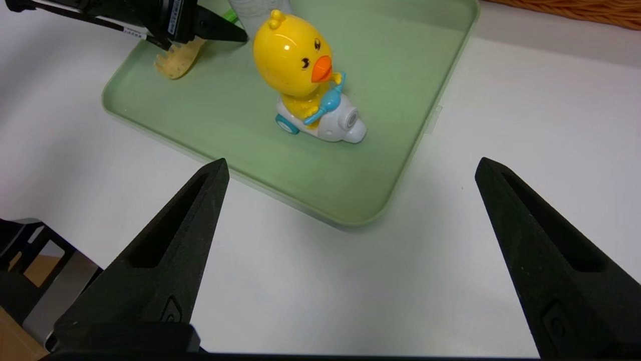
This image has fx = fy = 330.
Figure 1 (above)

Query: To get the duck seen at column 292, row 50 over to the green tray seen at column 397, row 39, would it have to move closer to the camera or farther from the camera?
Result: farther
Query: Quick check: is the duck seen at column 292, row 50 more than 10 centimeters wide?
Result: no
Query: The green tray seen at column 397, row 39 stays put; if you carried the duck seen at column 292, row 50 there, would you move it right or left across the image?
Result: right
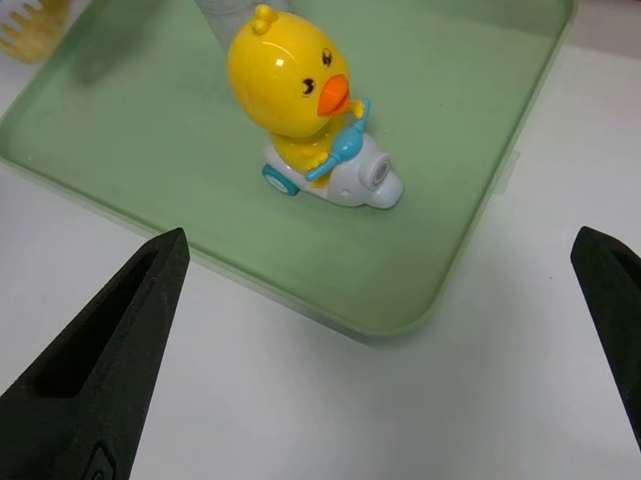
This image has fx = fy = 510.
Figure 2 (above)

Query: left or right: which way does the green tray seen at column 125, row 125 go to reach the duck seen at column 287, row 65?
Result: right
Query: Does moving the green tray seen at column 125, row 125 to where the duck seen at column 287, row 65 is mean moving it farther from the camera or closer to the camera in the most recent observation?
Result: closer
